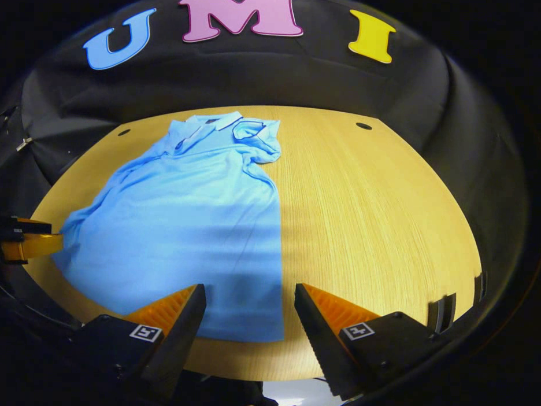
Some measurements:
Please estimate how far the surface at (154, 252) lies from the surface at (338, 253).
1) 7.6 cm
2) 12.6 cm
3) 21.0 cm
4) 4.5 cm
3
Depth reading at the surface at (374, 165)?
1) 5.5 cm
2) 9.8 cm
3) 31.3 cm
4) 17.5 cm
3
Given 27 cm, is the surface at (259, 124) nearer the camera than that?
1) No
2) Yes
1
